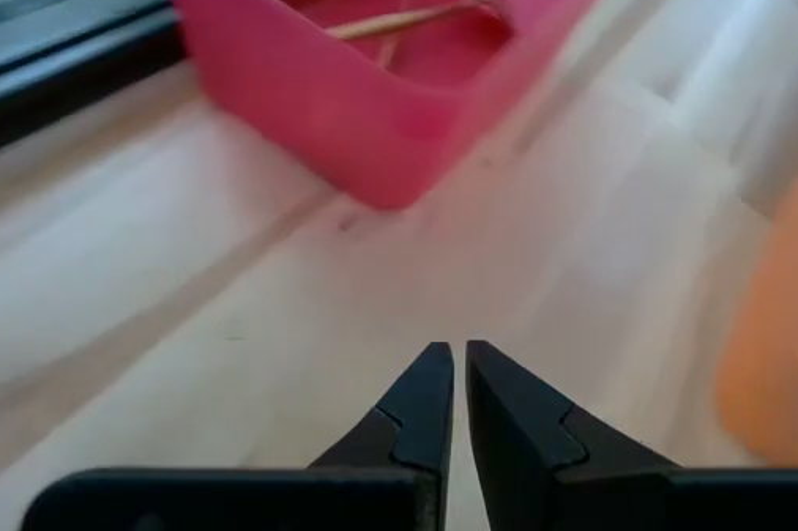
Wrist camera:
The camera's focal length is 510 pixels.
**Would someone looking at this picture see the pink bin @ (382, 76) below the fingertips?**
No.

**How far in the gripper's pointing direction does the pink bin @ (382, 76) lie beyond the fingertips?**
2.3 inches.

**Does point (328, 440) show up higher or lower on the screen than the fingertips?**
Lower.

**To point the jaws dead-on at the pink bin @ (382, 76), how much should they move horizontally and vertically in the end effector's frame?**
Left 0.8 inches / up 2.3 inches.

